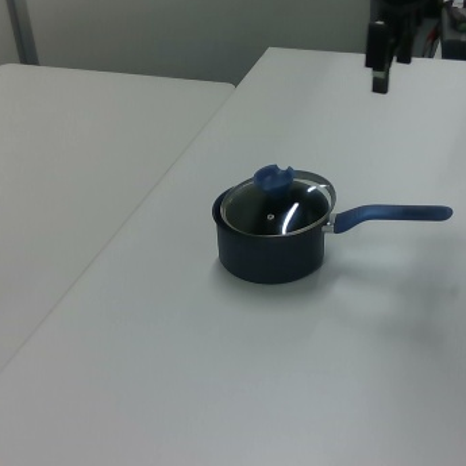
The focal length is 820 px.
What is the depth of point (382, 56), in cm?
103.2
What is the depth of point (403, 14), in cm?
105.3
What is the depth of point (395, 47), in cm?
105.1
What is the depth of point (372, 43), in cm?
103.1
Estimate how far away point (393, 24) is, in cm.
103.5
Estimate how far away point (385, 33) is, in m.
1.015
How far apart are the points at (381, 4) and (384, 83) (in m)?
0.101
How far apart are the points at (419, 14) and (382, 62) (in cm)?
13.4
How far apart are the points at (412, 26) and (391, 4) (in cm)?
8.2
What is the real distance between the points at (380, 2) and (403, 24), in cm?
4.4
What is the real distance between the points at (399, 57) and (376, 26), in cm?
14.4
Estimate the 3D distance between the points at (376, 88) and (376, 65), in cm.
4.5
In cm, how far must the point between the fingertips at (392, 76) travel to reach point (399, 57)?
4.4
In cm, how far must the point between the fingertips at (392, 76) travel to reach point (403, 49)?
4.7
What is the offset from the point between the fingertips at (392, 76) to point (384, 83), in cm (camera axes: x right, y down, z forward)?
-2.0, 1.9, -4.5
